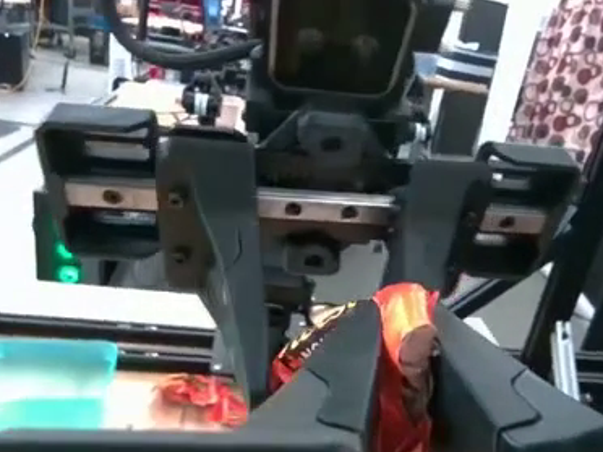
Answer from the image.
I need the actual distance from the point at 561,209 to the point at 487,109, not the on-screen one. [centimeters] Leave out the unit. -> 443.3
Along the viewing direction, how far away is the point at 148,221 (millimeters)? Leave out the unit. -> 205
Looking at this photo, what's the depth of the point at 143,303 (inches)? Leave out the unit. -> 29.6
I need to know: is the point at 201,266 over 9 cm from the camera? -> yes
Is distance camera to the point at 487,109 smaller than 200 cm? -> no
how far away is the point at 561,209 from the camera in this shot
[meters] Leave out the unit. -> 0.192
